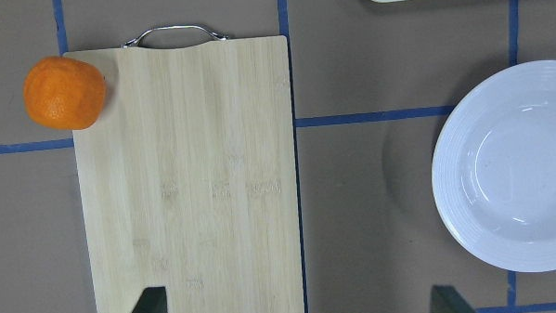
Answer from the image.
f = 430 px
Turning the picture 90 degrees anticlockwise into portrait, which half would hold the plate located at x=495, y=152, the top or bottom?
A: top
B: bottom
A

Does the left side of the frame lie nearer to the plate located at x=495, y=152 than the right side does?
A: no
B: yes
A

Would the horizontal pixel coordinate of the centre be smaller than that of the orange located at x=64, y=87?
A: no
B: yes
A

